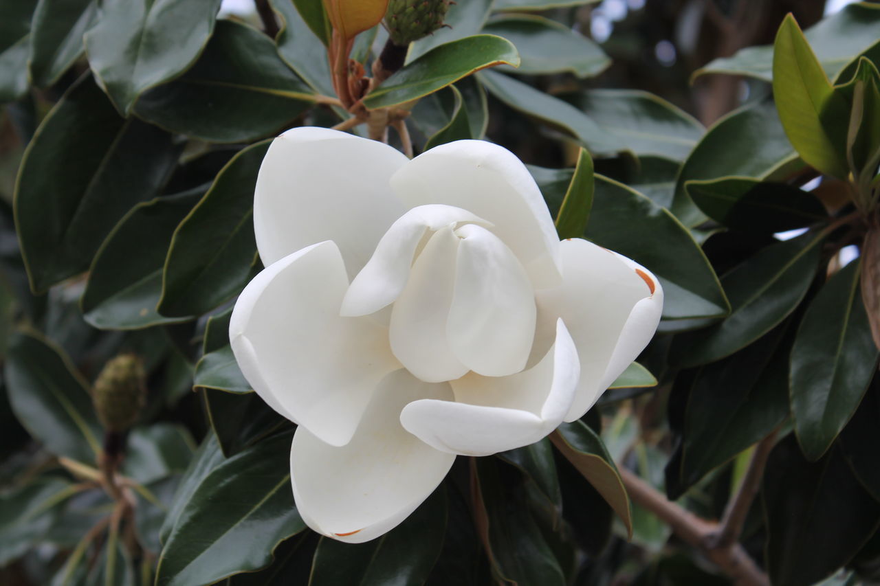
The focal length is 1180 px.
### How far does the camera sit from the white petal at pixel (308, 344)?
47.8 cm, roughly.

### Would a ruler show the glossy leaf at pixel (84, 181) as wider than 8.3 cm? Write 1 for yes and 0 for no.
0

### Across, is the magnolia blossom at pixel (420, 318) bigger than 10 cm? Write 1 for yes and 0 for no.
1

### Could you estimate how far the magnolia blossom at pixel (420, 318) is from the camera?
47.8 cm, roughly.

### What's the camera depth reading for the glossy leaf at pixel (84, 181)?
Maybe 65.9 cm.

